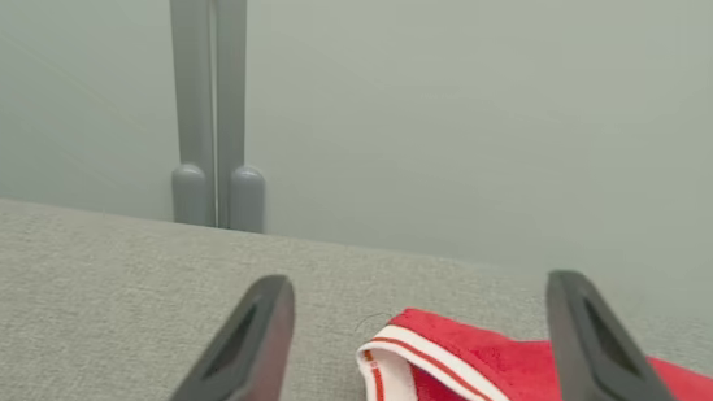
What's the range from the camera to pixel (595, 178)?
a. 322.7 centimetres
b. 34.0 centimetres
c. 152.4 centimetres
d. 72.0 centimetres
d

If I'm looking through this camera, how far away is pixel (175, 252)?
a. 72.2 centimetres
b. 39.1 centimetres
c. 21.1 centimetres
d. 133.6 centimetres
b

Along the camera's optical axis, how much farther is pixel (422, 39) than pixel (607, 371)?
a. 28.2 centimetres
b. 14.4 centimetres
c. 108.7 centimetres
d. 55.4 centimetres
d

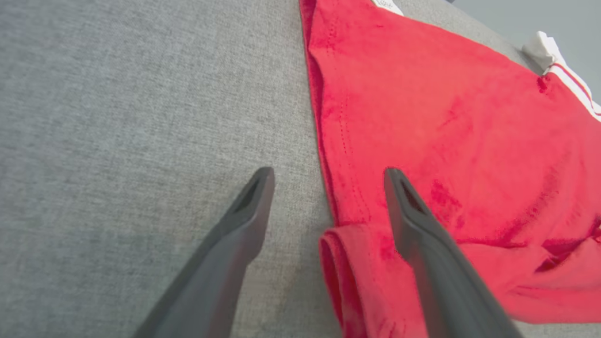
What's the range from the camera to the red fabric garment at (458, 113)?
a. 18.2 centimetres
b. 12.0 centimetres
a

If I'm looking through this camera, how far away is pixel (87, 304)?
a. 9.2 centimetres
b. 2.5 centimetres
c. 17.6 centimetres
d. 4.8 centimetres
a

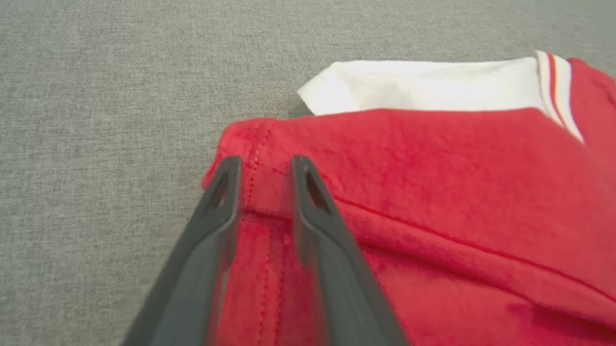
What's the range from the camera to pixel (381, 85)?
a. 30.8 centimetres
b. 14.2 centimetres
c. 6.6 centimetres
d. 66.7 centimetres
b

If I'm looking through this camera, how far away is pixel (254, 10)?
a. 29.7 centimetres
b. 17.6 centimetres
b

